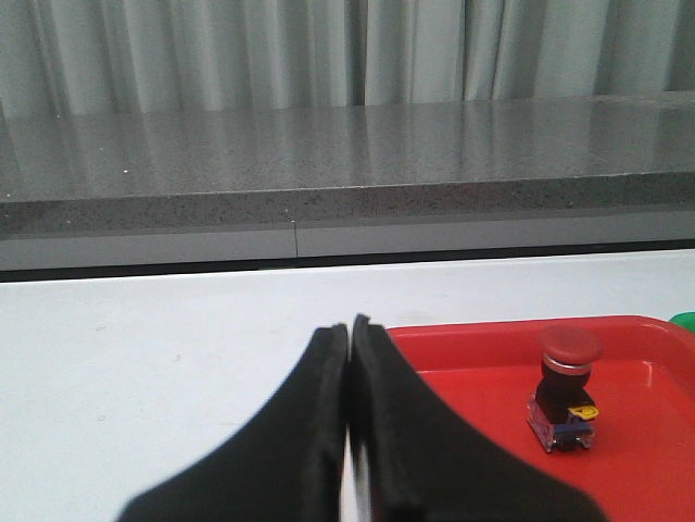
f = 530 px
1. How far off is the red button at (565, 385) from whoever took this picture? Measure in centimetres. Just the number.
33.7
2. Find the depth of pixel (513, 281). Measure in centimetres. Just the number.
59.2
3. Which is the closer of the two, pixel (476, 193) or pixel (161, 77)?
pixel (476, 193)
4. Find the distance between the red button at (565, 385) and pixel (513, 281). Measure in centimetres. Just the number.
26.3
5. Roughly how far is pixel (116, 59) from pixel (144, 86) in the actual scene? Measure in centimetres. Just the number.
7.6
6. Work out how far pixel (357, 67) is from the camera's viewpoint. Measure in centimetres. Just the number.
120.8
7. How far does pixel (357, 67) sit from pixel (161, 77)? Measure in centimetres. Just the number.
43.0
